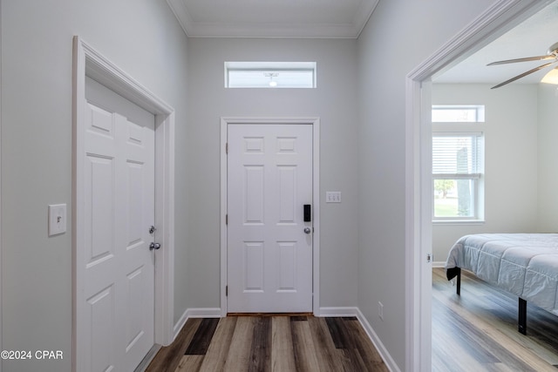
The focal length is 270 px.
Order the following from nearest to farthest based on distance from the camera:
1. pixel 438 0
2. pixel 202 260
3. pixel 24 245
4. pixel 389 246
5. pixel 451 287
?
pixel 24 245
pixel 438 0
pixel 389 246
pixel 202 260
pixel 451 287

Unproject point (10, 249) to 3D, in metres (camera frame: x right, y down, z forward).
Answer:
(-0.85, 0.20, 0.85)

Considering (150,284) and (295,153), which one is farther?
(295,153)

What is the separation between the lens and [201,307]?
8.60ft

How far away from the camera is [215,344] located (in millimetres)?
2146

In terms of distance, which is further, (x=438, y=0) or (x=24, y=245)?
(x=438, y=0)

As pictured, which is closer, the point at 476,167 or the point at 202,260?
the point at 202,260

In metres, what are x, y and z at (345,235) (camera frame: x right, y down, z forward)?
(0.65, 0.49, 2.64)

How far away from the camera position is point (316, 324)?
245 cm

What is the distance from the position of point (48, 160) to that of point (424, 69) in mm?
1781

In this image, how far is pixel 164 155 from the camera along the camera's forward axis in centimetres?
209

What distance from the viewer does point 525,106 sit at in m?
4.26

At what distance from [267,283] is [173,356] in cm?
98

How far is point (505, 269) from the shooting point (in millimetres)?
2547

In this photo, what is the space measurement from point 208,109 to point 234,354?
83.6 inches

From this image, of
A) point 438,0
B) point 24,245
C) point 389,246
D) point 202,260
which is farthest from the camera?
point 202,260

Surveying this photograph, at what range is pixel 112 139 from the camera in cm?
150

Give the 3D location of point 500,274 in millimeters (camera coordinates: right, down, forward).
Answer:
(2124, 855, 2592)

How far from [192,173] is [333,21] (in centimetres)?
196

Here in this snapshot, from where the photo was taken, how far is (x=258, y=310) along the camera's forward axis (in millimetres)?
2641

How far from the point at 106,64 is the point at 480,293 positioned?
13.7 feet

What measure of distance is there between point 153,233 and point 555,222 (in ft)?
17.9

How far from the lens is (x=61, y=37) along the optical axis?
1040 millimetres
